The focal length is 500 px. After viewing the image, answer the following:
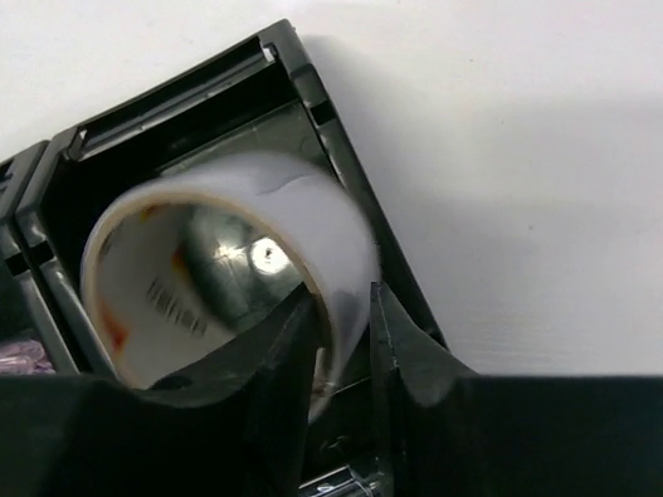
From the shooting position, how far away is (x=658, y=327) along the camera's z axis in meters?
0.236

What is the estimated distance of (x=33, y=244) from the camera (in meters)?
0.180

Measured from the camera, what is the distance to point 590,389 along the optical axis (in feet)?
0.108

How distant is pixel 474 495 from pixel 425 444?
1.0cm

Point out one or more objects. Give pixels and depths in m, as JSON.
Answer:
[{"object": "roll", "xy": [232, 253], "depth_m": 0.224}]

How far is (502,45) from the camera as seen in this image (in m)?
0.234

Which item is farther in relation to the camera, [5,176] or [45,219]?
[5,176]

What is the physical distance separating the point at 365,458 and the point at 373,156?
138 millimetres

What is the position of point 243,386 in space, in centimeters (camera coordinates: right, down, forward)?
(-1.3, 2.0, 7.3)

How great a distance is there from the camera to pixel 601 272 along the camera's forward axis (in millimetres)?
237

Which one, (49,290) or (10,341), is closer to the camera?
(49,290)

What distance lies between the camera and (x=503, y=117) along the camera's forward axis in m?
0.236

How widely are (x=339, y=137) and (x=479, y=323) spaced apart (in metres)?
0.129

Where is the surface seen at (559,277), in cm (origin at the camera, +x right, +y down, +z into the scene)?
(11.3, 1.4, 23.9)

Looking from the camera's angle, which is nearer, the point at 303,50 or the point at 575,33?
the point at 303,50

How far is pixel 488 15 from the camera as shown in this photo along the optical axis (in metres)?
0.234

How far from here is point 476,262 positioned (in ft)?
0.795

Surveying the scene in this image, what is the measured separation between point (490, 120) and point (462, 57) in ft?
0.111
